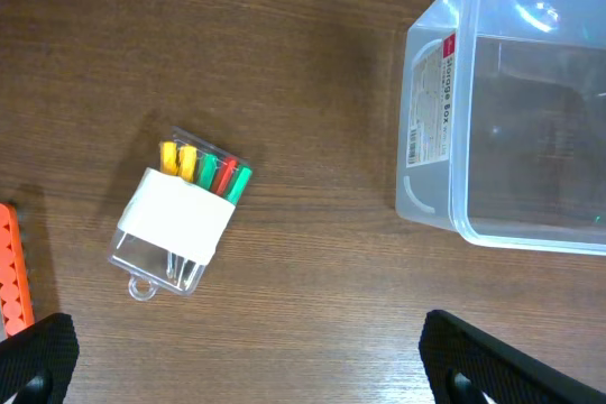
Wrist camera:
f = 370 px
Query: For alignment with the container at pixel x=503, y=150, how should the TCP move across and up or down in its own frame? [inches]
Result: Right 8.6 in, then down 1.0 in
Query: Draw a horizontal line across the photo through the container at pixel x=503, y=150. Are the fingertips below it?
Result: Yes
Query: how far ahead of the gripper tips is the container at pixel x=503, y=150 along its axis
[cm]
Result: 23.3 cm
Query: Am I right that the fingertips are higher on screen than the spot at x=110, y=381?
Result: Yes
